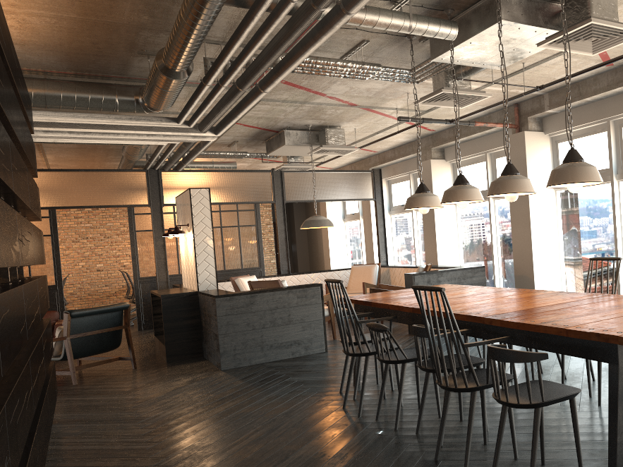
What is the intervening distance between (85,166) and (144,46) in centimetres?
794

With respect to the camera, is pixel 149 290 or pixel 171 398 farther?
pixel 149 290

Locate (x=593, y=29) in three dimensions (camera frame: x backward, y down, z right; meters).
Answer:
(-3.87, -1.49, 1.95)

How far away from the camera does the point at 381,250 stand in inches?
480

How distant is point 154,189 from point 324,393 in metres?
6.61

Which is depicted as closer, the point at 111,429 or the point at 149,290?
the point at 111,429

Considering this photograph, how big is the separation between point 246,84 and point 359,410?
291cm

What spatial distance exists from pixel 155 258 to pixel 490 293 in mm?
7333

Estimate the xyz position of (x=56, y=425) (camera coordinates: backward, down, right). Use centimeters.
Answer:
(-556, 155, -192)

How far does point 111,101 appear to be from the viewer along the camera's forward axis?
6.65 metres

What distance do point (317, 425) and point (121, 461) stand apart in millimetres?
1214

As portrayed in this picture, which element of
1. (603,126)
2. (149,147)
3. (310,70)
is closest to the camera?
(310,70)

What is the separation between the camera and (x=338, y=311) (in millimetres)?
4626

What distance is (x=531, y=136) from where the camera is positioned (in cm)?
772

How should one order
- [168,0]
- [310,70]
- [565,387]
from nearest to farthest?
1. [565,387]
2. [168,0]
3. [310,70]

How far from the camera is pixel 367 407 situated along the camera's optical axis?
184 inches

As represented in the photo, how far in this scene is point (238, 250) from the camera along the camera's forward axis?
490 inches

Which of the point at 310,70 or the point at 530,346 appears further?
the point at 310,70

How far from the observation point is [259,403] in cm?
529

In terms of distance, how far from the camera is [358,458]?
3.58 meters

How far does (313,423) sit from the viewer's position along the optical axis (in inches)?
176

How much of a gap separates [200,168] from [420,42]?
7.18m

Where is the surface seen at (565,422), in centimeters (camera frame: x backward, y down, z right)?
(-354, 125, 161)
